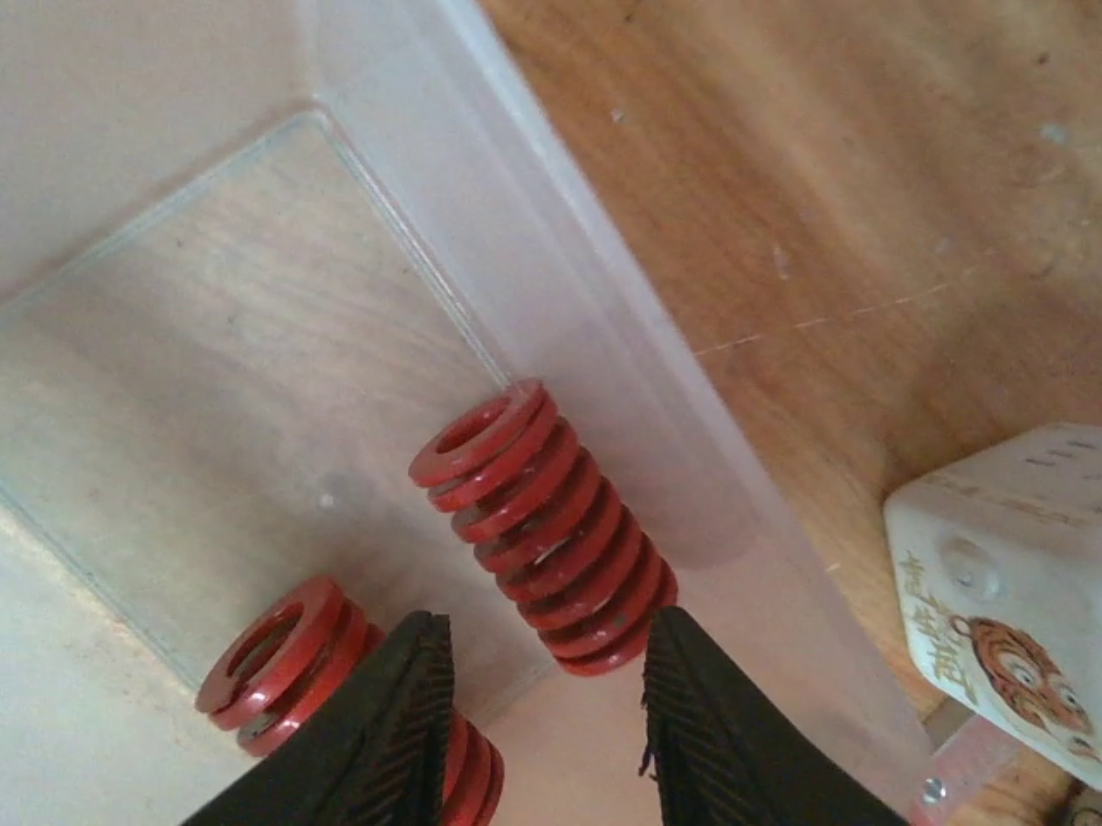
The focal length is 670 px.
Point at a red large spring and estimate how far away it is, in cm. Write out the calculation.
Pixel: (548, 525)
Opposite edges: (496, 576), (612, 486)
Apparent size = sqrt((612 - 496)^2 + (576 - 486)^2) = 147 px
True size: about 2.6 cm
Distance from the camera = focal length * true size / apparent size = 670 * 2.6 / 147 = 11.9 cm
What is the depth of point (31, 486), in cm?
12.1
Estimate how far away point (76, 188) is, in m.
0.117
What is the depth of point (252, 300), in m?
0.126
